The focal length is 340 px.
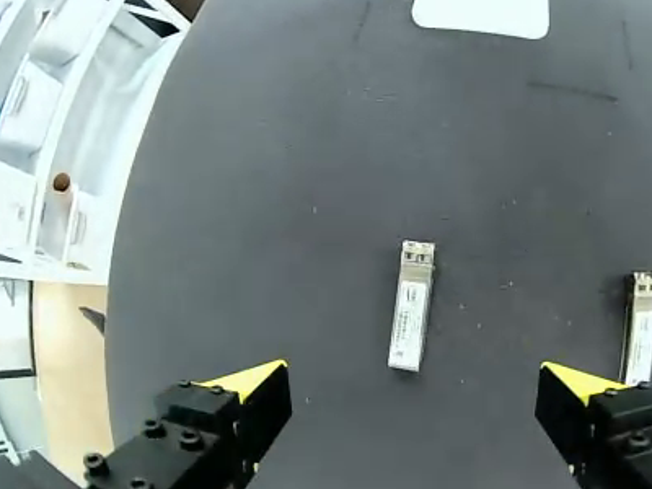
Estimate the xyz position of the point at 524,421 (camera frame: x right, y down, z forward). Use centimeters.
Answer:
(8.4, 8.1, 12.0)

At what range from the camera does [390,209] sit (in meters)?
0.159

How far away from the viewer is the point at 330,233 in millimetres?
170

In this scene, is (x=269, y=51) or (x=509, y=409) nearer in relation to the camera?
(x=509, y=409)

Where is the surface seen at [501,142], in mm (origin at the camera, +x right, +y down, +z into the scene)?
(80, -49, 141)

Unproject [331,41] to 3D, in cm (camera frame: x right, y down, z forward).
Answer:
(-0.3, -12.6, 19.0)

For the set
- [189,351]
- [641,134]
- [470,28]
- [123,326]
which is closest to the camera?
[641,134]

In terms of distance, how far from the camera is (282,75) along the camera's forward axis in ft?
0.656

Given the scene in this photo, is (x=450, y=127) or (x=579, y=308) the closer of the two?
(x=579, y=308)

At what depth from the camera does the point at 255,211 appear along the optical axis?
191 mm

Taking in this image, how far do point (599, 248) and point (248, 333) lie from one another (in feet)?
0.598

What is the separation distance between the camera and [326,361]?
6.39 inches

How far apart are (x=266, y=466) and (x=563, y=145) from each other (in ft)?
0.772

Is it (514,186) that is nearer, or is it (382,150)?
(514,186)

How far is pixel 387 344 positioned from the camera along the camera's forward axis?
15.1 centimetres

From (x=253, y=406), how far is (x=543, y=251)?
129 millimetres

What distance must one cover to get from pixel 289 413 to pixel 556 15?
24.3cm

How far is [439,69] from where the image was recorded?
15.9cm

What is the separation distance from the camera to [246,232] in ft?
0.629

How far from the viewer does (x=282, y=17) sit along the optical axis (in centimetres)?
21.2

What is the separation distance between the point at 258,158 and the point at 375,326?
0.380 ft

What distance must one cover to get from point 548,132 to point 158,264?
0.249m

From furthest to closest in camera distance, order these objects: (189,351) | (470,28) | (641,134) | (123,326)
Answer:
(123,326) → (189,351) → (470,28) → (641,134)
